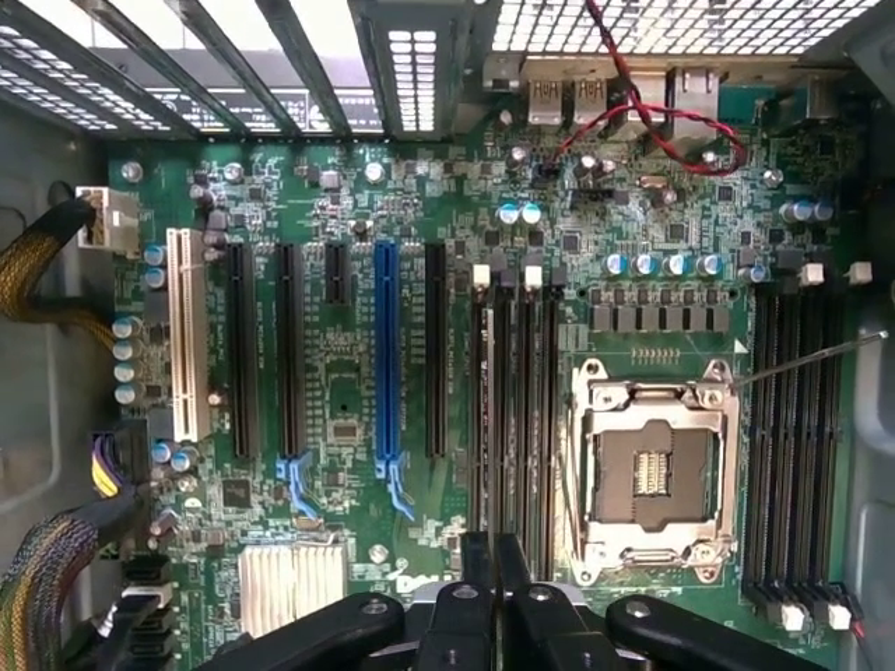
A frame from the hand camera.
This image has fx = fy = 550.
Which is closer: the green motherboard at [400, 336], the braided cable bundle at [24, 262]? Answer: braided cable bundle
